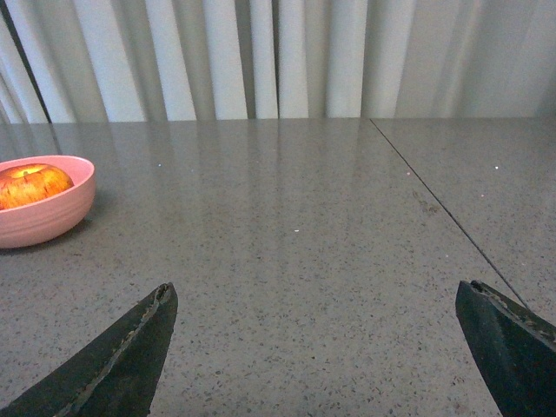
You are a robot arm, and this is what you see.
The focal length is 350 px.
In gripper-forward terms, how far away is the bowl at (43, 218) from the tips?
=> 17.5 centimetres.
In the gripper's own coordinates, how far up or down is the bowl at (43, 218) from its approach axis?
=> 8.1 centimetres down.
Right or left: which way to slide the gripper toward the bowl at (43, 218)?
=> Left.
